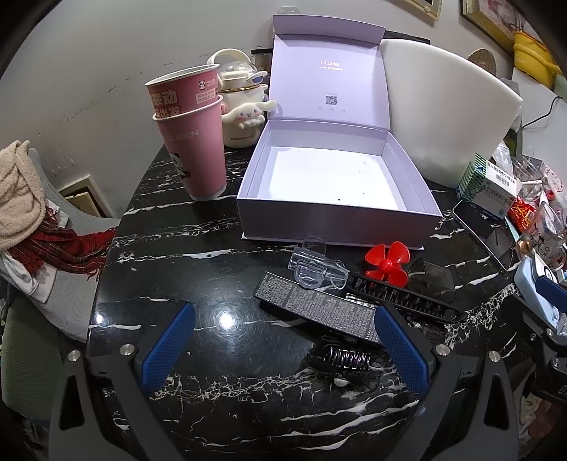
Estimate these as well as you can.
Operator: Is it the surface at column 398, row 306 or the matt lilac cardboard box at column 337, row 184 that's farther from the camera?
Robot: The matt lilac cardboard box at column 337, row 184
Operator: The surface at column 331, row 113 further away than the polished black marble-look tabletop at column 212, row 269?
Robot: Yes
Operator: How far is the glossy red plastic fan blade at column 388, row 264 away from the matt lilac cardboard box at column 337, row 184? (in meters)
Robot: 0.156m
Operator: Work out whether the glossy red plastic fan blade at column 388, row 264 or the surface at column 103, row 194 is the more distant one.
Robot: The surface at column 103, row 194
Operator: Say the depth of the surface at column 322, row 331. (in meters)
Robot: 0.179m
